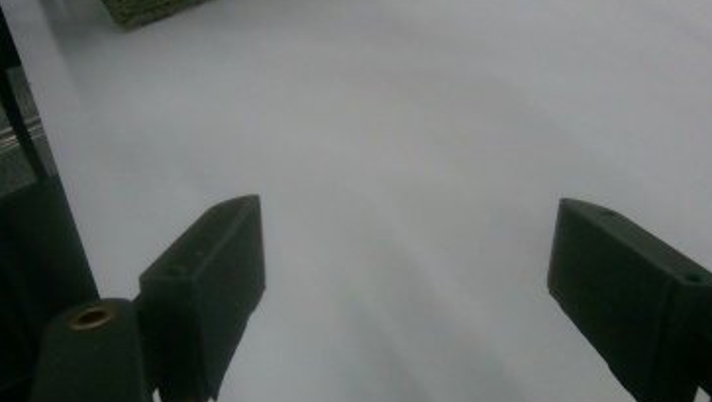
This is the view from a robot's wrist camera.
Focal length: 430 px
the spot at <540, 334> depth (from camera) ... 176 millimetres.
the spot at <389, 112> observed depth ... 254 millimetres.
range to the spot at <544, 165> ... 225 millimetres.
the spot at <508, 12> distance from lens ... 306 millimetres.
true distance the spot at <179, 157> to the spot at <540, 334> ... 205 millimetres.
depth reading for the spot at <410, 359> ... 175 millimetres.
